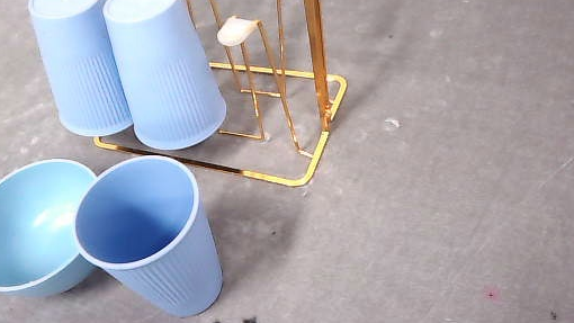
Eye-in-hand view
object width the ribbed blue cup at column 151, row 234 ... 7.6 centimetres
the ribbed blue cup at column 151, row 234/the teal-blue bowl at column 27, row 225 farther from lens ... the teal-blue bowl
real length of the ribbed blue cup at column 151, row 234 ... 10.9 centimetres
